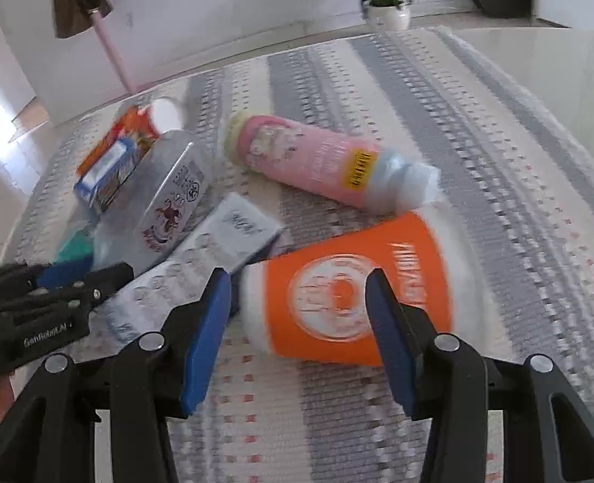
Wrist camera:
> the orange paper cup at x=346, y=296 further than 32 centimetres from cam
no
> Determine the distance from the grey-striped cloth tabletop at x=492, y=148 to the orange paper cup at x=346, y=296. Answer in cm. No need to be exact.
Between the grey-striped cloth tabletop at x=492, y=148 and the orange paper cup at x=346, y=296, the distance is 21 centimetres.
> The grey-striped cloth tabletop at x=492, y=148: less than 10 centimetres from camera?
no
